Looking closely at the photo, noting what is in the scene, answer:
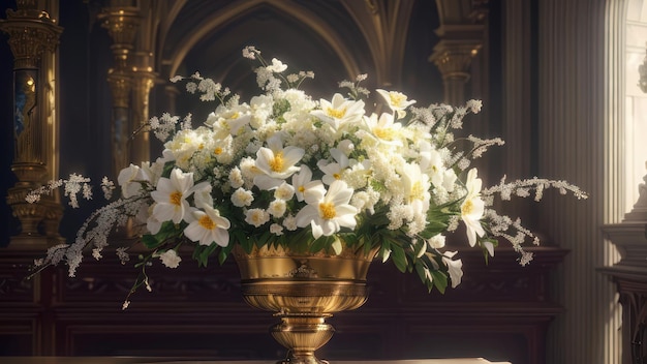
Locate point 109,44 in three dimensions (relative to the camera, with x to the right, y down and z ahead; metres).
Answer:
(-2.36, -1.51, 10.84)

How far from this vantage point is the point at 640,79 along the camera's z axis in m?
5.35

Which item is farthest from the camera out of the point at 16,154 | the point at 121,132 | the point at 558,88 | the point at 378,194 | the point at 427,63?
the point at 427,63

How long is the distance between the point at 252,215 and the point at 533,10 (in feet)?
17.1

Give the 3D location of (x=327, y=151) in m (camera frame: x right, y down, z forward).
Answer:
(0.01, -0.07, 2.29)

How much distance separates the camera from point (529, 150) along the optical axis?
6.96 metres

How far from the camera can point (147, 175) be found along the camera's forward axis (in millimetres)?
2381

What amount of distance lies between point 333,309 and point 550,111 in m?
4.44

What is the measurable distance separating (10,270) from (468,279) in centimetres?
284

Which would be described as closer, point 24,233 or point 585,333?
point 585,333

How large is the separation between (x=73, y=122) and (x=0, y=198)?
1.94 m

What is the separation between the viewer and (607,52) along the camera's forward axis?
18.5 feet

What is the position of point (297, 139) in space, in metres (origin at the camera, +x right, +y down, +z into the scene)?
(-0.06, -0.10, 2.27)

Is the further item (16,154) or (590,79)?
(16,154)

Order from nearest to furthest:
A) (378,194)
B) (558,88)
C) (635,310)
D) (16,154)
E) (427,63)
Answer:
(378,194) → (635,310) → (558,88) → (16,154) → (427,63)

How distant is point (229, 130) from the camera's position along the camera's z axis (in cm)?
233

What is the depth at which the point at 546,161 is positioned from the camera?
21.5 feet

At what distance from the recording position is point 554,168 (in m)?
6.42

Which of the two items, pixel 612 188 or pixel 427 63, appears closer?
pixel 612 188

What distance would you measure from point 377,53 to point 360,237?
42.6 ft

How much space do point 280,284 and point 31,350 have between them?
4.21 m

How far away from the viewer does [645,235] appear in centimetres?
472

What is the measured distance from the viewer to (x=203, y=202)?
7.18ft
